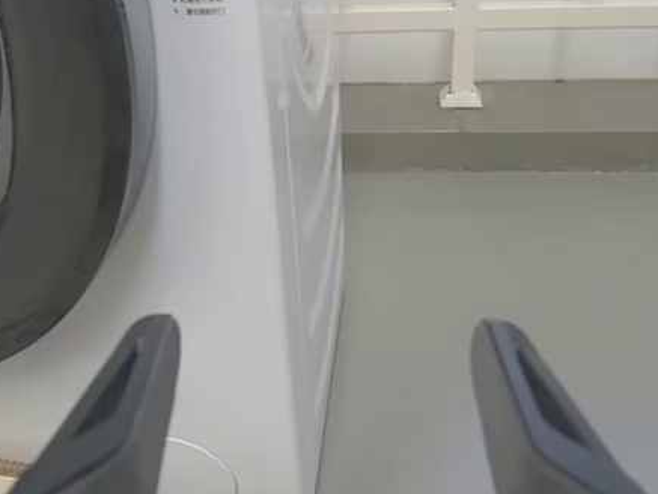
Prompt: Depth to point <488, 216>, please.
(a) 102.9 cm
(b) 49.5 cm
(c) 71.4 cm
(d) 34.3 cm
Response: a

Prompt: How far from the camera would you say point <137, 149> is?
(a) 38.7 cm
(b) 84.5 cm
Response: a

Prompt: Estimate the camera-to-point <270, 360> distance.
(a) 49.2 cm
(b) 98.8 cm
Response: a

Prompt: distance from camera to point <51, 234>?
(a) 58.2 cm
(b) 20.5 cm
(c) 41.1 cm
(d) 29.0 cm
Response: c

